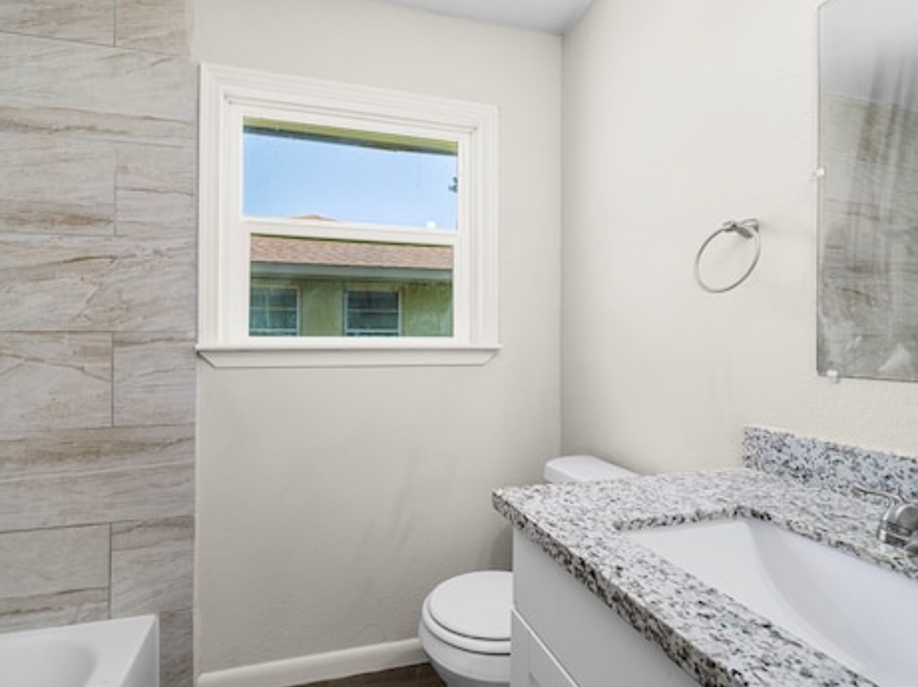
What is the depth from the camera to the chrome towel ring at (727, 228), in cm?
117.9
